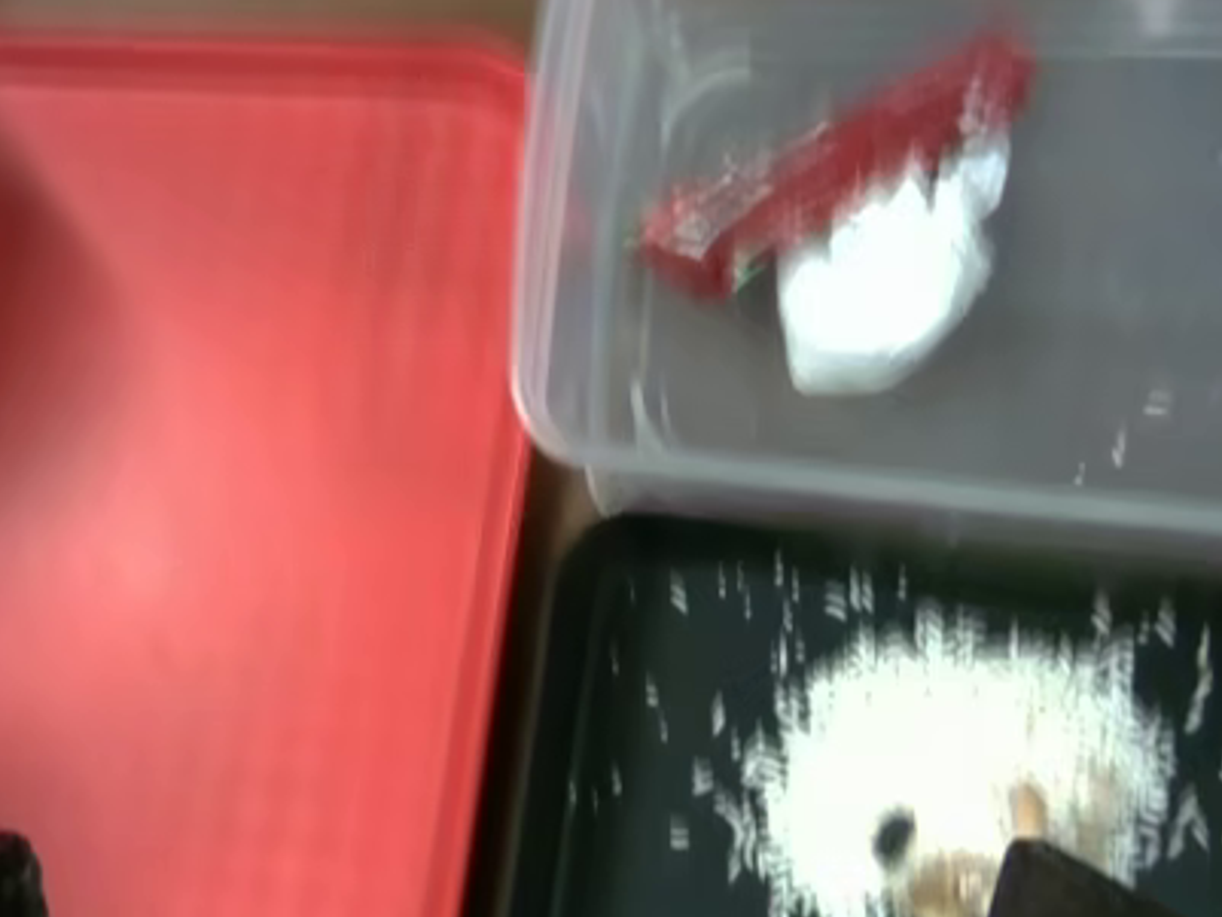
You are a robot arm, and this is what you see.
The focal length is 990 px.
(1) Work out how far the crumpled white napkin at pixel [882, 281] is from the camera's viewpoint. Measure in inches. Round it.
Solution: ~11 in
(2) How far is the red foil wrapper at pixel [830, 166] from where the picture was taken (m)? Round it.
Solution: ~0.31 m
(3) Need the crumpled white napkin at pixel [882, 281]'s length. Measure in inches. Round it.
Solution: ~3 in
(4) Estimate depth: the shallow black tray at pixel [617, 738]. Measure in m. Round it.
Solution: ~0.32 m
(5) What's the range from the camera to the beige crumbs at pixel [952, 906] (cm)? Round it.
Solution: ~29 cm
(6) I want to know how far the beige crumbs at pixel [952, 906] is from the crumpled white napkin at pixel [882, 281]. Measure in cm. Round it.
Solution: ~18 cm
